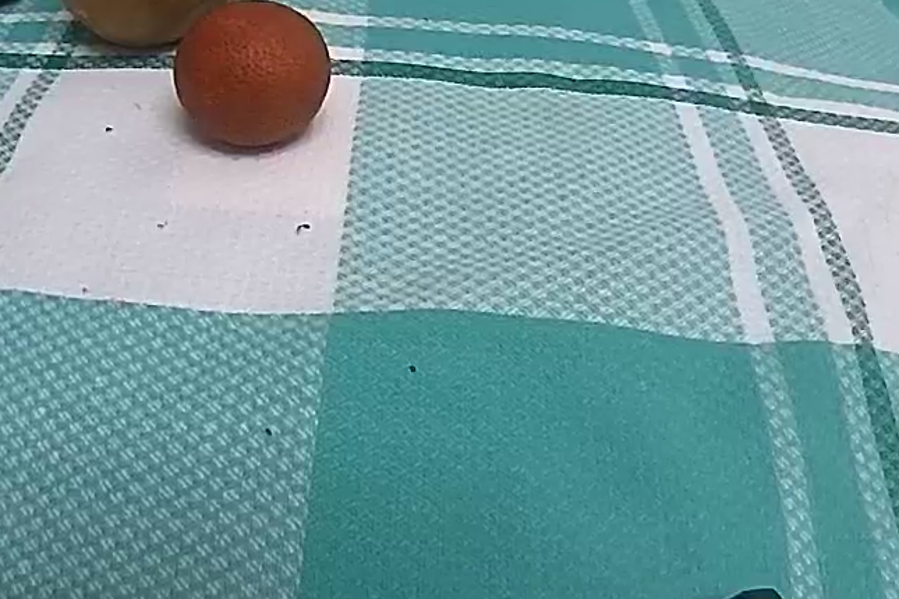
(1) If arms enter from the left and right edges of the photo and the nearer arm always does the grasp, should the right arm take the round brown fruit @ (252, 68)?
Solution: no
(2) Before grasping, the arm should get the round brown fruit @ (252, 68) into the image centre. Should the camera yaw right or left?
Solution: left
